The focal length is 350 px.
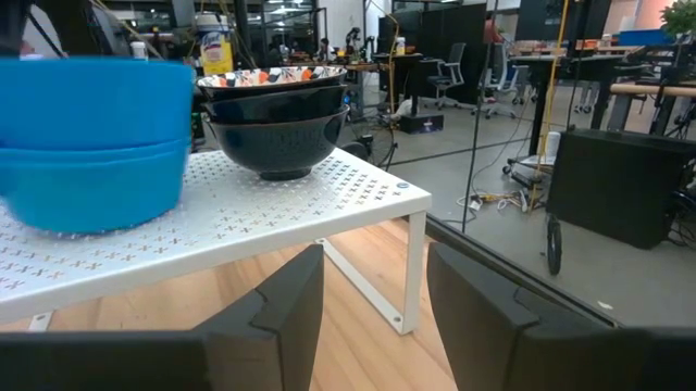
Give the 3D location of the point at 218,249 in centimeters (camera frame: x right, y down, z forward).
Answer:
(-7.3, 3.0, 20.2)

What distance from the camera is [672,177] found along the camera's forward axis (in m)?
1.617

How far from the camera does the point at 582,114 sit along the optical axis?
243.8 centimetres

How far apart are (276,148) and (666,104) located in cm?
255.1

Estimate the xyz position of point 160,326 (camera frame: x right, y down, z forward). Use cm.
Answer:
(-17.8, 12.5, 33.7)

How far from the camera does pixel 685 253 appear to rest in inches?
67.80

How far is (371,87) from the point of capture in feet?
13.251

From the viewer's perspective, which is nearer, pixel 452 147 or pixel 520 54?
pixel 520 54

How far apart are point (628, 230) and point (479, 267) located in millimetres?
2239

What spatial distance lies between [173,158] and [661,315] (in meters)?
1.813

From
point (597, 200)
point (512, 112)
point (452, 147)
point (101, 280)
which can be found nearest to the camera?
point (101, 280)

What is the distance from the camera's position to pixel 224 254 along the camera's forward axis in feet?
0.669

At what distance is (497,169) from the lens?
2862 mm

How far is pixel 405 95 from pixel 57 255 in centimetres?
367.8

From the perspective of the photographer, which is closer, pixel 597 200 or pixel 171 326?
pixel 171 326

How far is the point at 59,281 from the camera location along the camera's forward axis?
0.174m

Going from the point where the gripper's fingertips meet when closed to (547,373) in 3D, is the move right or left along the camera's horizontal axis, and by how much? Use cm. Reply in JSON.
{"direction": "right", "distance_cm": 2.1}

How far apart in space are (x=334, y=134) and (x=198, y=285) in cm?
24.4

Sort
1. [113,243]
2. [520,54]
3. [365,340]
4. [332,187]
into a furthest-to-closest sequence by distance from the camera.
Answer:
[520,54] > [365,340] > [332,187] > [113,243]

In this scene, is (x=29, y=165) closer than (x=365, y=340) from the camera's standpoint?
Yes

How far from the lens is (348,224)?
0.785 ft

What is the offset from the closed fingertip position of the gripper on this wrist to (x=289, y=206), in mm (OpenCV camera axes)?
(-50, -11, 145)

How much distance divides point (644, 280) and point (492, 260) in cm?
164.8

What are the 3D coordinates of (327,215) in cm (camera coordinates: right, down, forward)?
(-1.2, 1.3, 23.8)

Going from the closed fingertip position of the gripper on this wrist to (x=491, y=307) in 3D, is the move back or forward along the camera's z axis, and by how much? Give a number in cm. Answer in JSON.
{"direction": "back", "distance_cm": 3.9}

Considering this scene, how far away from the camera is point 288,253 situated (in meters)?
0.451

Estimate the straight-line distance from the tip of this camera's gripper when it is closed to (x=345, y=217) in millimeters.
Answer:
129
